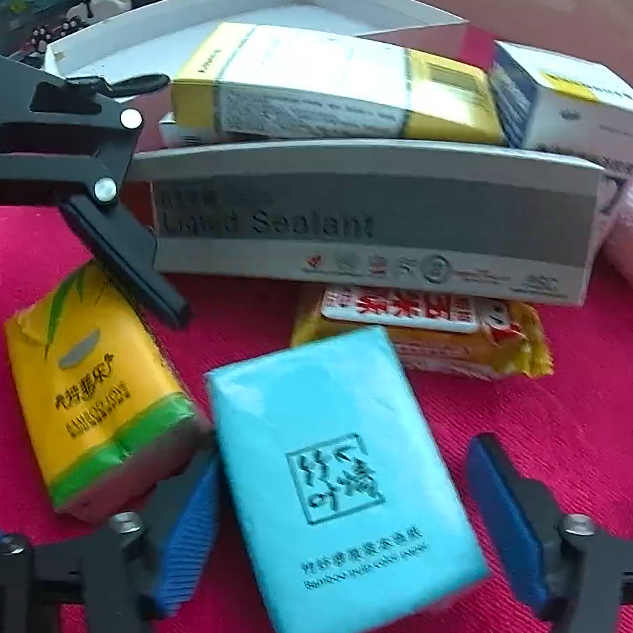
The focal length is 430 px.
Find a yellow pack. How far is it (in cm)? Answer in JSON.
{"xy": [94, 396], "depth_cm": 10.1}
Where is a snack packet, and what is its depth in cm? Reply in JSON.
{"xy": [426, 327], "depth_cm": 11.9}
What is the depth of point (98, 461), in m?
0.093
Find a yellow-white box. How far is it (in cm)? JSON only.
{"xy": [329, 92], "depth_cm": 11.8}
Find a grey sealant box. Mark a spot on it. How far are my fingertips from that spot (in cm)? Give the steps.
Where the fingertips would meet: at (352, 442), depth: about 12.9 cm
Grey sealant box: at (370, 223), depth: about 11.9 cm
Forward = object depth - fingertip depth = 11.9 - 12.9 = -1.0 cm
Right of the fingertips: about 0.5 cm
Down from the fingertips: about -6.6 cm
Straight-line distance = sqrt(forward^2 + right^2 + down^2) = sqrt((-1.0)^2 + 0.5^2 + (-6.6)^2) = 6.7 cm
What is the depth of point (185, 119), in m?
0.124
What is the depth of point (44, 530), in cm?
9.8
